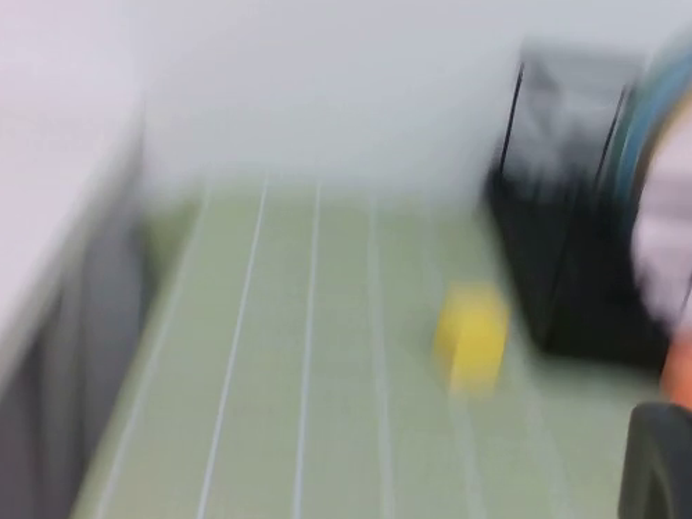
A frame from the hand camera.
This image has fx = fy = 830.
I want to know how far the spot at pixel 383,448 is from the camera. I'd estimate 47.0cm.
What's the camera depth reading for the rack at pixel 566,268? It's about 60.3cm away.
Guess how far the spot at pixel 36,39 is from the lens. Depth: 74.5cm.
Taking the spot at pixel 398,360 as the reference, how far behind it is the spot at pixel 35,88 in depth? Just about 21.1cm.
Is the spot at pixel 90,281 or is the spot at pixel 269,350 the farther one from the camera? I'd go with the spot at pixel 90,281.
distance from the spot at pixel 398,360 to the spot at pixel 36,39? My estimate is 44.9cm.
